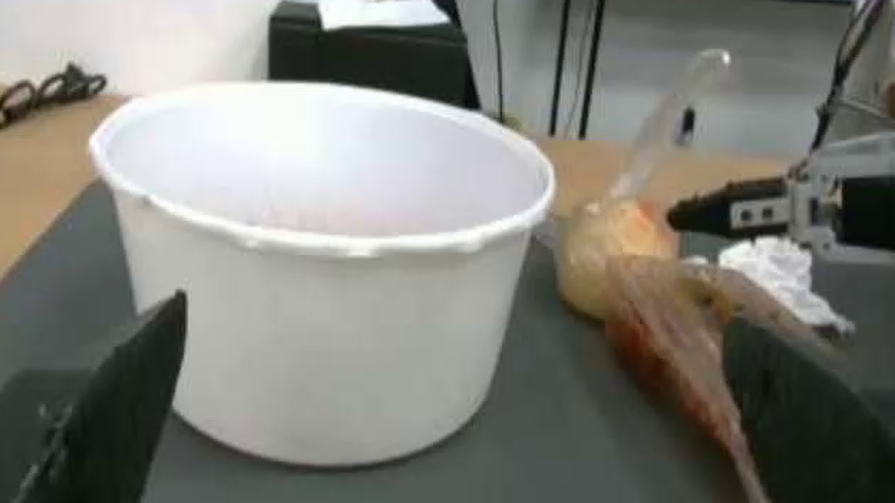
Camera-to-item near (327,264) range? (in centimetres) Format: JSON

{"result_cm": 27.0}

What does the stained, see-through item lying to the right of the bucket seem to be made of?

It seems to be made of thin, clear plastic.

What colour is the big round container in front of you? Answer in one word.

White

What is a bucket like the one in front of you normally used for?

It is normally used for holding or carrying things such as liquids, food or waste.

distance from camera to the item near (607,250)? (in centimetres) Format: JSON

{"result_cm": 44.7}

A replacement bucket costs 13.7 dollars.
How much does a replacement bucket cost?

13.7 dollars

The item near (327,264) — how wide is it in reality? (in centimetres) Format: JSON

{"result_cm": 17.9}

